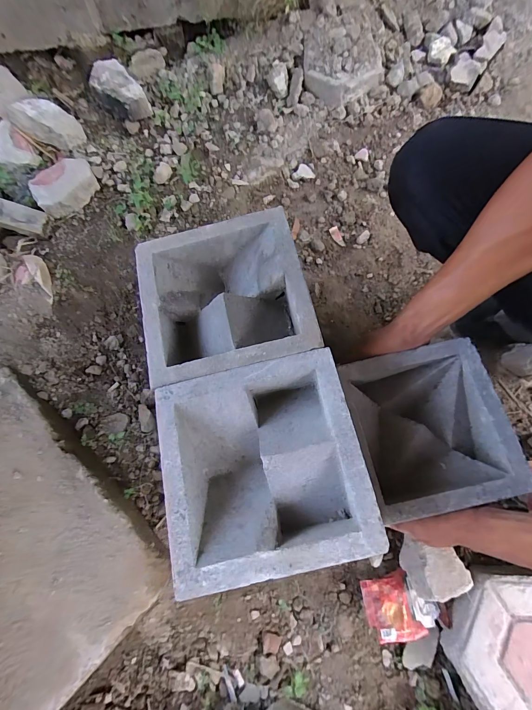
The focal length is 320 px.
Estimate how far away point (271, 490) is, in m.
0.303
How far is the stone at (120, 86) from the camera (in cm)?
85.3
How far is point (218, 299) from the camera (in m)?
0.371
